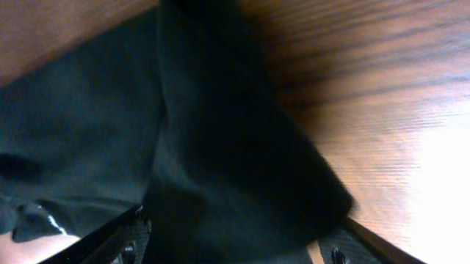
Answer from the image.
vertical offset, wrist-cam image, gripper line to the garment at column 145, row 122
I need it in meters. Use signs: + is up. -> 0.014
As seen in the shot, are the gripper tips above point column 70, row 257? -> yes
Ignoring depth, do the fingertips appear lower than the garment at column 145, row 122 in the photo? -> yes
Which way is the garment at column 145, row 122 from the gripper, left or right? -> left
